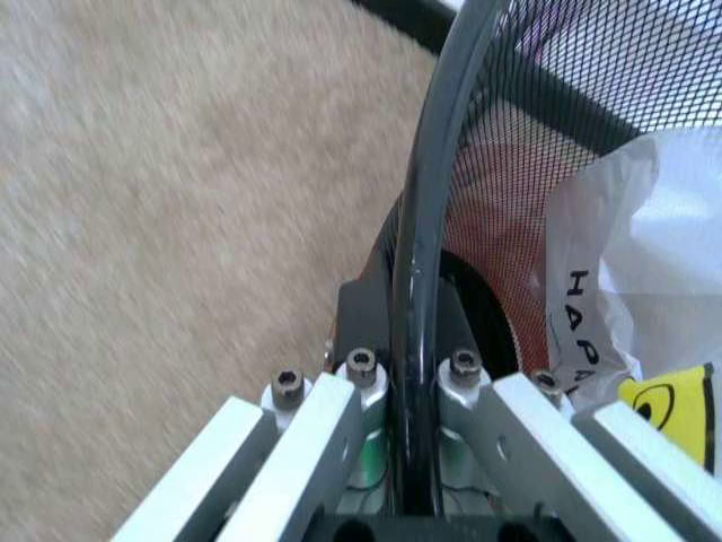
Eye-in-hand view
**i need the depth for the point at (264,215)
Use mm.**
373 millimeters

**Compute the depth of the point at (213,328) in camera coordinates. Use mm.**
346 millimeters

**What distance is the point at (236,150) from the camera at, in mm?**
375 millimeters

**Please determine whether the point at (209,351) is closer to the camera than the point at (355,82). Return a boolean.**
true

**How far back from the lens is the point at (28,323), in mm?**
310 millimeters

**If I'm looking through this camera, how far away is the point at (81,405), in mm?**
311 millimeters

